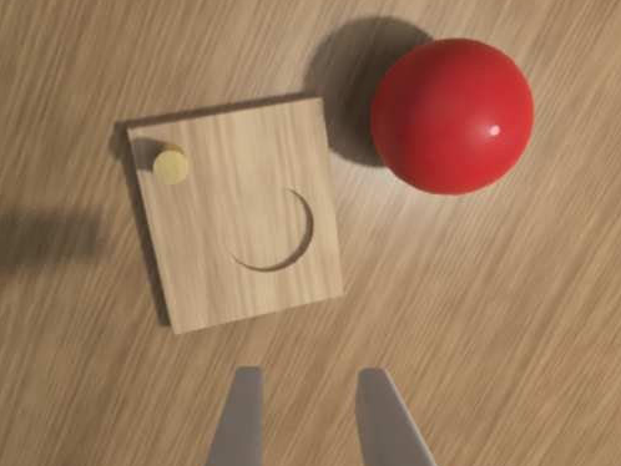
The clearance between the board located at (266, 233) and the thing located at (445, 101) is 1.8 centimeters.
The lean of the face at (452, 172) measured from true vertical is 51°.
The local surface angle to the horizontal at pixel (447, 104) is 37°.
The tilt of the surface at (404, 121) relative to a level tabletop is 62°.
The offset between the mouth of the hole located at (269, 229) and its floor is 0.4 centimeters.
